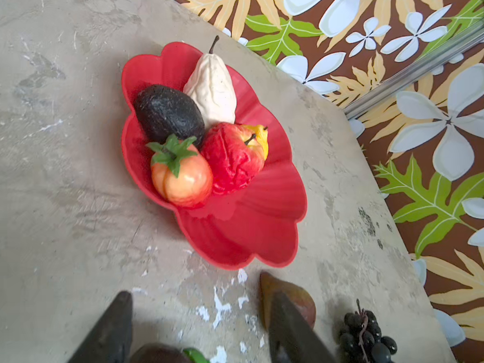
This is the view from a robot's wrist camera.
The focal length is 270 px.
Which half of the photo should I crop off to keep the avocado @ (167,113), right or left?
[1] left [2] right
2
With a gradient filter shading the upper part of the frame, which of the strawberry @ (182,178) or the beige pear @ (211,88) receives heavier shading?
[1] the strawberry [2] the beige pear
2
